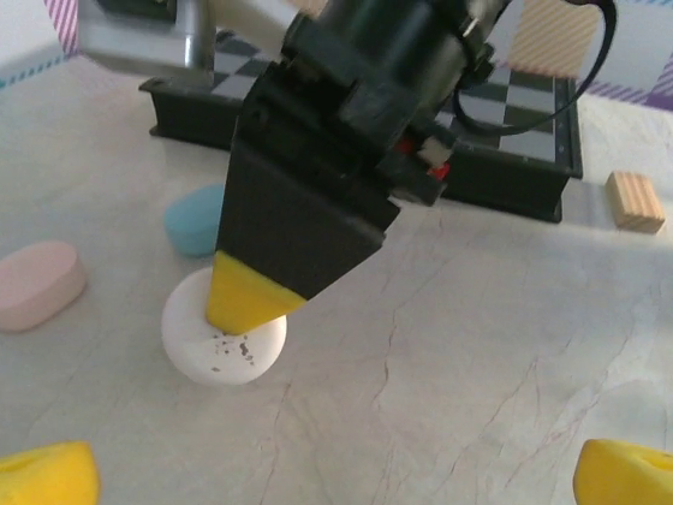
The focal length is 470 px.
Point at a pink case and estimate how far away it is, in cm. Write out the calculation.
Position in the image: (28, 285)
Endpoints: (10, 255), (50, 318)
Span in the image = sqrt((50 - 10)**2 + (318 - 255)**2) = 75 px
Actual span ~ 4.5 cm
Depth = focal length * actual span / span in the image = 470 * 4.5 / 75 = 28.2 cm
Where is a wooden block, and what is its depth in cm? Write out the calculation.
Position in the image: (635, 202)
Endpoints: (611, 209), (656, 196)
Span in the image = sqrt((656 - 611)**2 + (209 - 196)**2) = 47 px
Actual span ~ 3.5 cm
Depth = focal length * actual span / span in the image = 470 * 3.5 / 47 = 35.0 cm
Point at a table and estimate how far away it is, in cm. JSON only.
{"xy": [496, 362], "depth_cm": 26.7}
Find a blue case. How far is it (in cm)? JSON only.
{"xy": [195, 220], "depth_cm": 30.5}
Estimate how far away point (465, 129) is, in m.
0.366
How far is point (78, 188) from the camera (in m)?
0.363
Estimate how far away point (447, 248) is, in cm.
33.3
